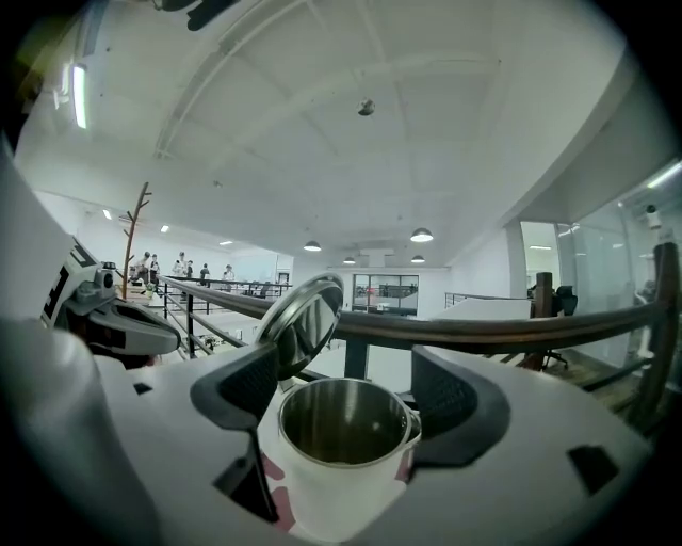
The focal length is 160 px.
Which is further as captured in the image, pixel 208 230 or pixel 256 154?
pixel 208 230

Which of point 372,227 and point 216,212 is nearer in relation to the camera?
point 216,212

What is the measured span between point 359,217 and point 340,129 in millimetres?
2679

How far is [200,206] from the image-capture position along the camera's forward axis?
339.3 centimetres

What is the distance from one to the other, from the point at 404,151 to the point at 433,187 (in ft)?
3.934

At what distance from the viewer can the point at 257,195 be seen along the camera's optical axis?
3716 millimetres

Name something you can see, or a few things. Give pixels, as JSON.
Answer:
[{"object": "raised lid", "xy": [304, 320]}]

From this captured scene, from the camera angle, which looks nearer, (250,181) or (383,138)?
(383,138)

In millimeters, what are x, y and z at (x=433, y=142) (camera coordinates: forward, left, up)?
(2163, -1614, 2259)

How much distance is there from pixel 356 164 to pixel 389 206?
5.197ft

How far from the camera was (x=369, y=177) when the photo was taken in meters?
3.231

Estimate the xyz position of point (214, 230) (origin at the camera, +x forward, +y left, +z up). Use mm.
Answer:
(3891, 3667, 1149)

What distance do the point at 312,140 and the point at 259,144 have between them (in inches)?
40.22

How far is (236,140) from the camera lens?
217.0 cm

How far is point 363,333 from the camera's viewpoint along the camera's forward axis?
398mm

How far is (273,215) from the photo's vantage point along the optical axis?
15.046ft

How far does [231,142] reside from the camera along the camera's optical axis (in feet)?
7.183

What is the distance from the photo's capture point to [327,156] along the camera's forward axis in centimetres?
274.8
